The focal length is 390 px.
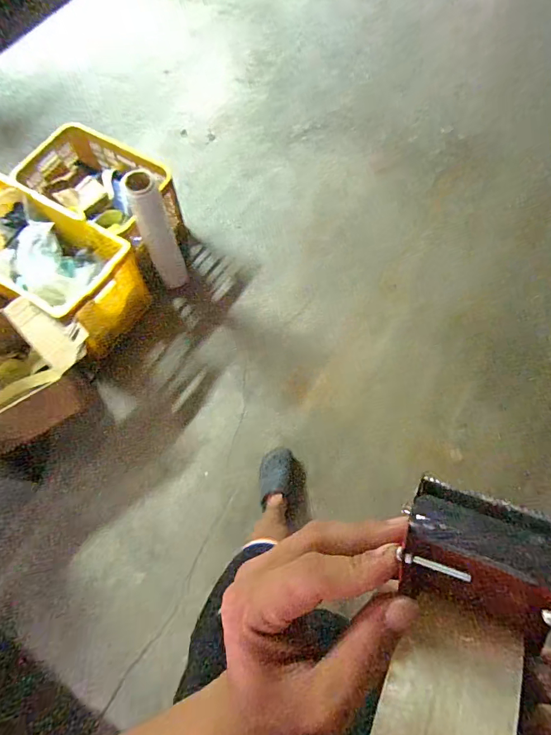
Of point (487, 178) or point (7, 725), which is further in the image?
point (487, 178)

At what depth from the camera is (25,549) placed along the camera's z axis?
123.4cm

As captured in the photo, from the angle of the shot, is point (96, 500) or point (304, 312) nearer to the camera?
point (96, 500)

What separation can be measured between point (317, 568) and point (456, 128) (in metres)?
2.420

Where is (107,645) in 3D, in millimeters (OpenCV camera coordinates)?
(-529, 876, 1239)

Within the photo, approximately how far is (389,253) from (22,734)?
204.3 centimetres

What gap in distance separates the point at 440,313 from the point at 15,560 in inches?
66.00

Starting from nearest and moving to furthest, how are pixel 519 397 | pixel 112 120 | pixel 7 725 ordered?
pixel 7 725 → pixel 519 397 → pixel 112 120

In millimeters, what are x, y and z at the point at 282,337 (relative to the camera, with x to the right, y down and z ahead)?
(28, -119, 1563)

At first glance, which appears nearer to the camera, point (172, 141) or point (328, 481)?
point (328, 481)

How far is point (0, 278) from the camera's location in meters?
1.254

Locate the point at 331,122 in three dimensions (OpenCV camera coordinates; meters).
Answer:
(0.317, -1.393, 2.241)

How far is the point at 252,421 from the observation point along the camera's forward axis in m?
1.436

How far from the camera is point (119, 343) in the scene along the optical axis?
4.809 feet

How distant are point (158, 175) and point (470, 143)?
1533mm

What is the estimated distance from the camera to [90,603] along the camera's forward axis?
1.265 m

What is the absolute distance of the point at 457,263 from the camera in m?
1.683

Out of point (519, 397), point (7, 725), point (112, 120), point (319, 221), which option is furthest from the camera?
point (112, 120)

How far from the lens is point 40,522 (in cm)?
126.3

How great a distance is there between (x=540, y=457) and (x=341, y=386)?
71.4 cm

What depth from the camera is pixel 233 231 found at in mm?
1723

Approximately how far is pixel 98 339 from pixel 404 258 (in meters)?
1.298

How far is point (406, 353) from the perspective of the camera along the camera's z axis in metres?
1.503
